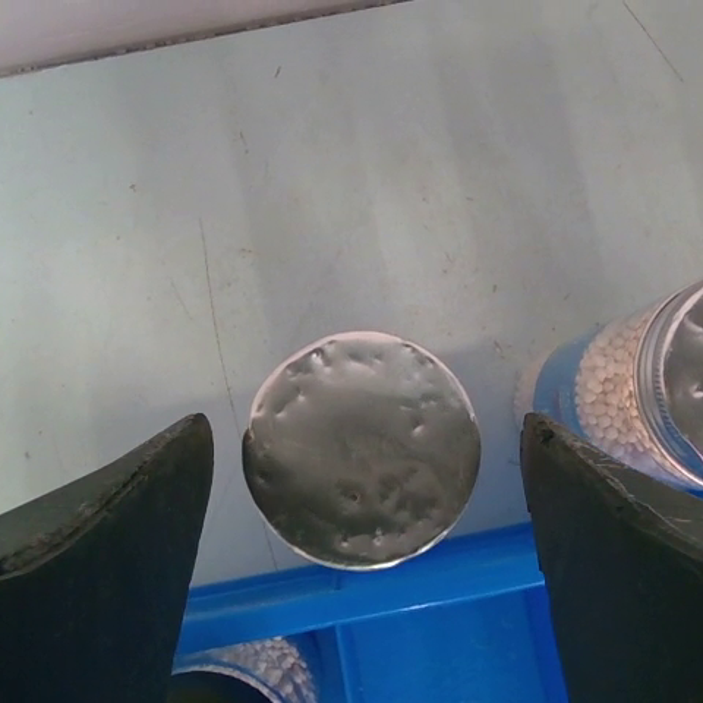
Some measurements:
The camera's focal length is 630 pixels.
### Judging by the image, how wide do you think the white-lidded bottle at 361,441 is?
Probably around 2.2 inches.

